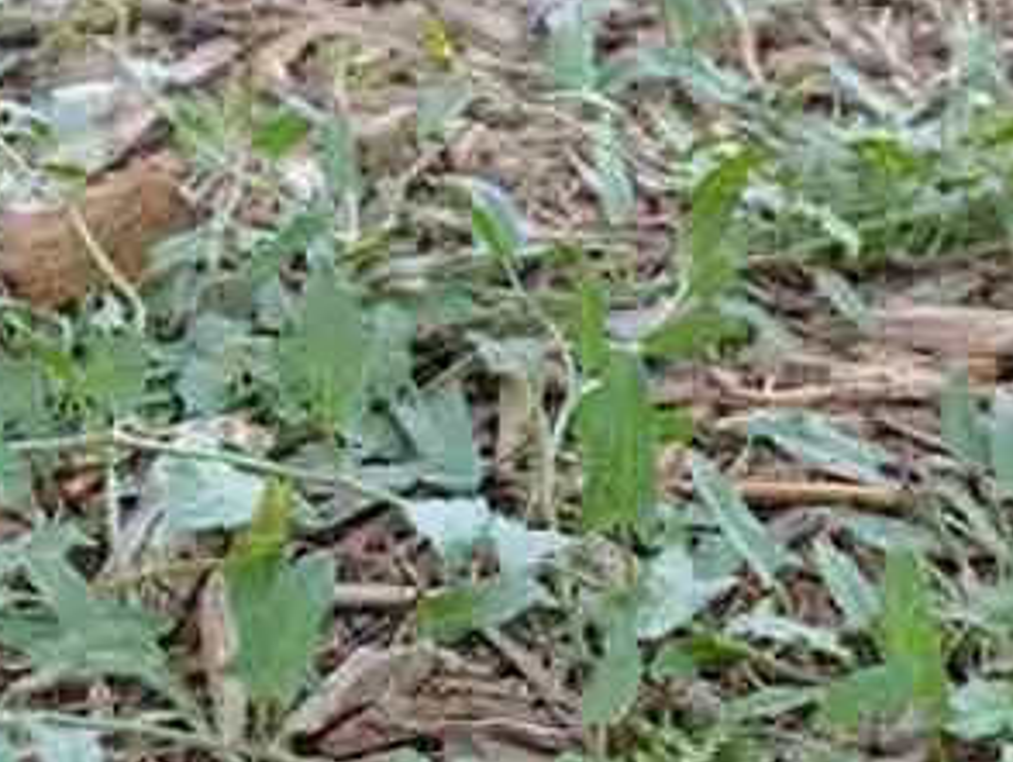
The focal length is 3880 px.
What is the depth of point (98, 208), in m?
0.98
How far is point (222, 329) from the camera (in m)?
0.94
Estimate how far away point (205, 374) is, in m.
0.92
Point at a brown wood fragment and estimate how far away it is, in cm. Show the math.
Location: (87, 229)
Edges: (5, 277), (184, 174)
Apparent span = √((184 − 5)² + (277 − 174)²) = 207 px
Actual span ≈ 5.2 cm
Depth = focal length × actual span / apparent span = 3880 × 5.2 / 207 = 97.5 cm
